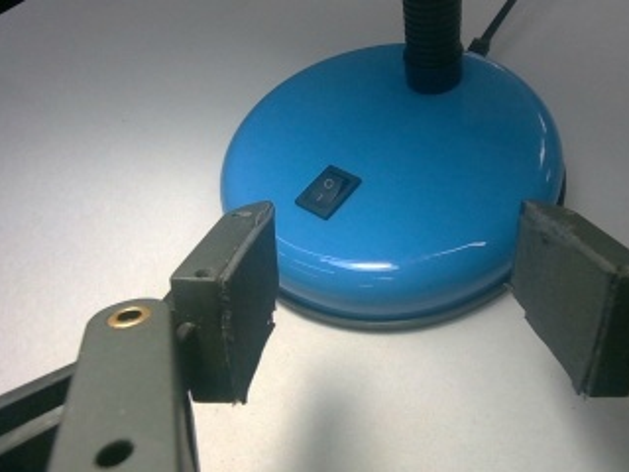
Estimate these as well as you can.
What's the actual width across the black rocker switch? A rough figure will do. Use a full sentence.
The physical width of the black rocker switch comes out to 2 cm.

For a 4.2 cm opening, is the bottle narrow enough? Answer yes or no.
This image doesn't seem to have a bottle in it.

